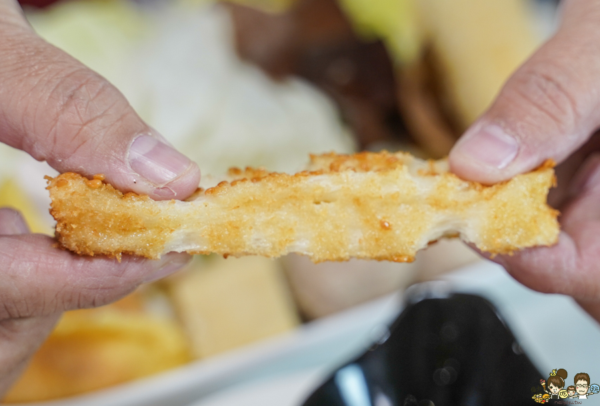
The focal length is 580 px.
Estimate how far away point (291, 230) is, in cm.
11.9
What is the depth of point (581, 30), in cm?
13.3
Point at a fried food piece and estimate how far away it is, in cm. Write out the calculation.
Location: (311, 212)
Edge pixels: (55, 216), (555, 212)
Apparent size = √((555 - 55)² + (216 - 212)²) = 500 px
Actual size ≈ 10.3 cm
Depth = focal length × actual size / apparent size = 580 × 10.3 / 500 = 11.9 cm
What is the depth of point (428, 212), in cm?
12.0
